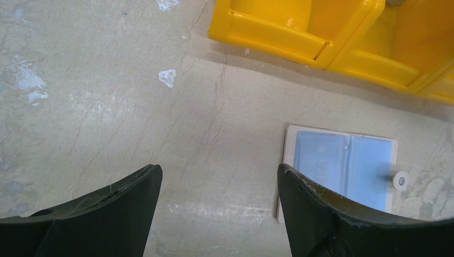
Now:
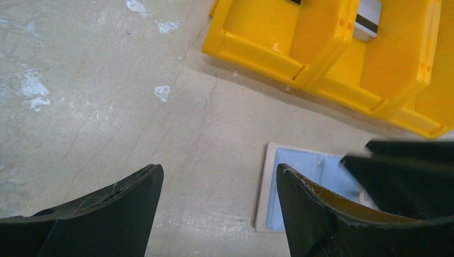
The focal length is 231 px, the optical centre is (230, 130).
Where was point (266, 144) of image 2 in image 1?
[285, 128]
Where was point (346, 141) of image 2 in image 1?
[375, 120]
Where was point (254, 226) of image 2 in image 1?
[276, 217]
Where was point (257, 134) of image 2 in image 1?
[274, 118]
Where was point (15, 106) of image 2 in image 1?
[12, 101]
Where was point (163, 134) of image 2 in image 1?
[171, 123]
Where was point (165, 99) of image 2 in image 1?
[171, 85]
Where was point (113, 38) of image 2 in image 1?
[109, 20]
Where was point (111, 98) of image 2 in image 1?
[112, 87]
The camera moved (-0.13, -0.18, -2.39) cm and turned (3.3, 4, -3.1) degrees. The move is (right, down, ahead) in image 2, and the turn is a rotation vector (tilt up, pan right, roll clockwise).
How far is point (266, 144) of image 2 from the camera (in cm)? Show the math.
In image 1: (285, 128)
Lens distortion: small
Without the rotation = (285, 128) rotated by (-3.3, -4, 3.1) degrees = (268, 144)
Disparity in x = 268 - 266 = 2 px, too small to triangulate
Depth: about 27.5 cm
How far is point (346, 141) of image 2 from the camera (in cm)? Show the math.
In image 1: (375, 120)
Lens distortion: small
Without the rotation = (375, 120) rotated by (-3.3, -4, 3.1) degrees = (353, 141)
Disparity in x = 353 - 346 = 7 px, too small to triangulate
Depth: about 31.7 cm
